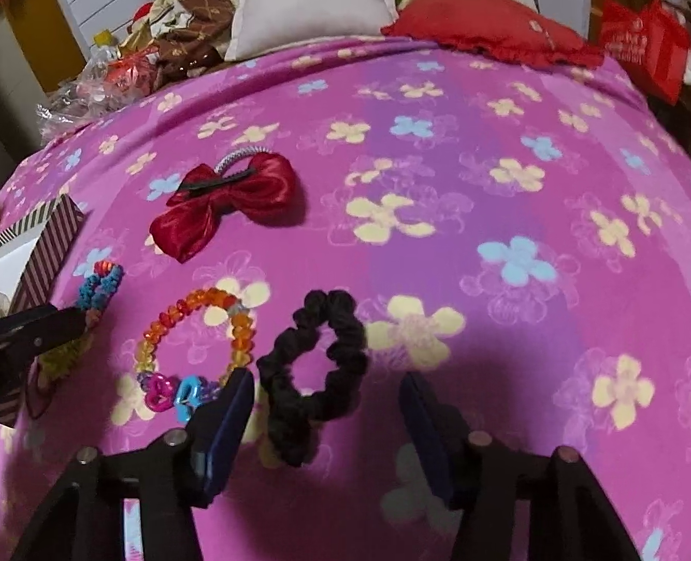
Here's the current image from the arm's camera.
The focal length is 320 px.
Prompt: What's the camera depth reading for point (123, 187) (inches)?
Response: 10.3 inches.

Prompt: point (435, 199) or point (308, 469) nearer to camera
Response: Point (308, 469) is closer.

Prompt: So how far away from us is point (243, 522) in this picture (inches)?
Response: That's 3.8 inches.

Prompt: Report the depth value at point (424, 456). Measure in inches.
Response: The camera is 3.3 inches from point (424, 456).

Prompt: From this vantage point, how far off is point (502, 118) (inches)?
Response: The depth is 9.3 inches.

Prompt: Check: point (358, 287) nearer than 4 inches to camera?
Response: no

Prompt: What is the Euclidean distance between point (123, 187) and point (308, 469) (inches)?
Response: Around 12.5 inches.

